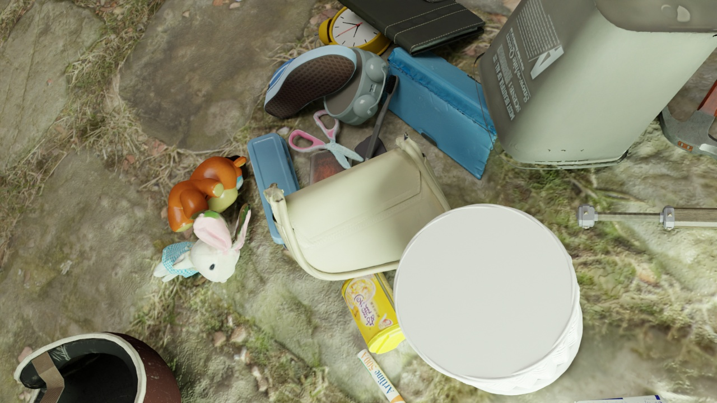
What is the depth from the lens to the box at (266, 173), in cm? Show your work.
Edges: (253, 138), (282, 244)
Physical size across the view ≈ 18.7 cm
Size in the image = √((282 − 253)² + (244 − 138)²) = 110 px
Focal length ≈ 510 px
Distance = focal length × physical size ÷ size in the image = 510 × 18.7 ÷ 110 = 86.7 cm
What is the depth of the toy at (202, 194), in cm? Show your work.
Edges: (168, 223), (246, 158)
Physical size across the view ≈ 17.2 cm
Size in the image = √((246 − 168)² + (223 − 158)²) = 102 px
Distance = focal length × physical size ÷ size in the image = 510 × 17.2 ÷ 102 = 86.0 cm
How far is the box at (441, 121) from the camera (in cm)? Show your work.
Edges: (387, 60), (494, 142)
Physical size across the view ≈ 20.9 cm
Size in the image = √((494 − 387)² + (142 − 60)²) = 135 px
Distance = focal length × physical size ÷ size in the image = 510 × 20.9 ÷ 135 = 79.0 cm
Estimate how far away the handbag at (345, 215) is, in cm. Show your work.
Edges: (284, 245), (441, 188)
Physical size across the view ≈ 22.5 cm
Size in the image = √((441 − 284)² + (245 − 188)²) = 167 px
Distance = focal length × physical size ÷ size in the image = 510 × 22.5 ÷ 167 = 68.7 cm
